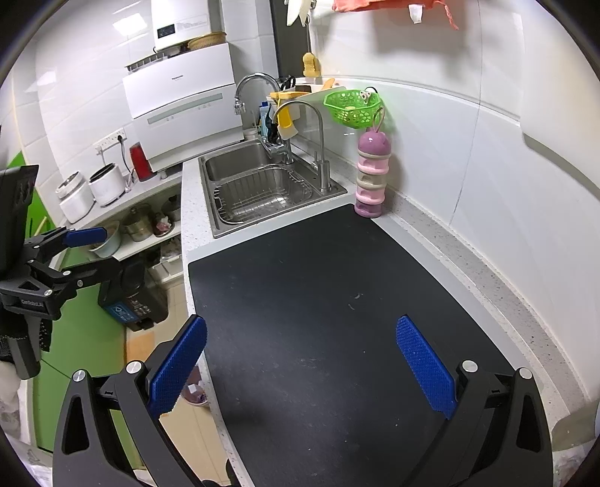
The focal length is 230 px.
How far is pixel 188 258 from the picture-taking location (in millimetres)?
513

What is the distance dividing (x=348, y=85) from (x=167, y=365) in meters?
0.697

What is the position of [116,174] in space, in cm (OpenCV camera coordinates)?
(-108.8, -47.2, 95.8)

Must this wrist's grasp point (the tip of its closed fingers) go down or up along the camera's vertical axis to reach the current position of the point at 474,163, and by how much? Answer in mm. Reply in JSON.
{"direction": "up", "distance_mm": 199}

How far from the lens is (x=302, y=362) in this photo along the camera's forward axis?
0.326 metres

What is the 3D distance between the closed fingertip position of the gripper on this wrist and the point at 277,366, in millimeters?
241

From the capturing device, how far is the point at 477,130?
264 millimetres

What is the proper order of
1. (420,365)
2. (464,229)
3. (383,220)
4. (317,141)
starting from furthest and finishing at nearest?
(317,141) → (383,220) → (464,229) → (420,365)

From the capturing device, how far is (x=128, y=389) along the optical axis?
0.169ft

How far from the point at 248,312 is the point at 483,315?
17.73 inches

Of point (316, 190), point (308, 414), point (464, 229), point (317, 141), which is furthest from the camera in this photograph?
point (317, 141)

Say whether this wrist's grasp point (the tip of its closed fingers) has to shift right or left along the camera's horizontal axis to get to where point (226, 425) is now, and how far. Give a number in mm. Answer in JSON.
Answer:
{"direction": "left", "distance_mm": 112}

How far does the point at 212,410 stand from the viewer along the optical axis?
27.4 cm

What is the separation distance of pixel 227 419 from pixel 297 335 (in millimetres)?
180

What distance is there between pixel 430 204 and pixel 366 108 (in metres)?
0.253

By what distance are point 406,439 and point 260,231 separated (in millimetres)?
528

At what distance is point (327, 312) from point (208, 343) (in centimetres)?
21.6

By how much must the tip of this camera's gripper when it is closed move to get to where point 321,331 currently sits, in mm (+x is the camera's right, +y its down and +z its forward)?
(29, 89, 233)

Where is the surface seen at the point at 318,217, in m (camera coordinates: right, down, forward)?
(0.041, -0.095, 0.579)

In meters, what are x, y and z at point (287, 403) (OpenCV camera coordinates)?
(-0.022, 0.214, 0.281)

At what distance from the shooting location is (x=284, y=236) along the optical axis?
0.537m

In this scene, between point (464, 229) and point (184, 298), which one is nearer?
point (464, 229)

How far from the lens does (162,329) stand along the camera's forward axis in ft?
4.215

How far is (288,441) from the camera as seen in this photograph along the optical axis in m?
0.238

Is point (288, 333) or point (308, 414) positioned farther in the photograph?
point (288, 333)

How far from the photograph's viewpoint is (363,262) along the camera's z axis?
0.461m
